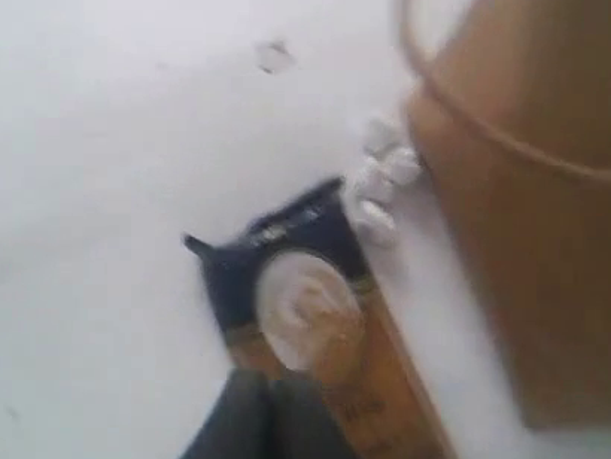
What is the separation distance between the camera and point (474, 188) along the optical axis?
37.2 cm

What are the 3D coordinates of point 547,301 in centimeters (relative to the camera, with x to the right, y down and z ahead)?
(10.8, 3.2, 33.4)

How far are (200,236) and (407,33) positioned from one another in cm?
18.2

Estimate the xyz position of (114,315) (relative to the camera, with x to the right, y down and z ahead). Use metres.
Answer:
(-0.104, 0.046, 0.394)

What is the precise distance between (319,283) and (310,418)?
27.8cm

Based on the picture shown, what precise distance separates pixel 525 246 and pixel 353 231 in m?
0.09

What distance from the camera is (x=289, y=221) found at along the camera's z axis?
38.9 centimetres

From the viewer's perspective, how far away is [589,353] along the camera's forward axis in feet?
1.04

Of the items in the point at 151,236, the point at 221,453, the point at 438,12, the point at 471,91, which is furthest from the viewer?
the point at 438,12

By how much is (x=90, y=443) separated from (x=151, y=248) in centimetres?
10.7

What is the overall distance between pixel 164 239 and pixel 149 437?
10.7 cm

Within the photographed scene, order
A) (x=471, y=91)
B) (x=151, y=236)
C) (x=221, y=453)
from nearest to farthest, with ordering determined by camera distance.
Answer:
(x=221, y=453)
(x=471, y=91)
(x=151, y=236)

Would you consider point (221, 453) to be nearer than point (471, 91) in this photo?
Yes

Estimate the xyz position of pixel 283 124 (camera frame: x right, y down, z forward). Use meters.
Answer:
(-0.013, -0.062, 0.435)

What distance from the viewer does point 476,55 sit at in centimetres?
35.0

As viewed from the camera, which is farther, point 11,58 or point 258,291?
point 11,58

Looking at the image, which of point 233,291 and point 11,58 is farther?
point 11,58

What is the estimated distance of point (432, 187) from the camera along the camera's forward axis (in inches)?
16.79

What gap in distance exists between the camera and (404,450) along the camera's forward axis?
1.188ft

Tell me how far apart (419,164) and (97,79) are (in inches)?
7.79

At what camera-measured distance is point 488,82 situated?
0.34 metres

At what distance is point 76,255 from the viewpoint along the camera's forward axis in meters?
0.40

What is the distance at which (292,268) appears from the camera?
0.38 meters
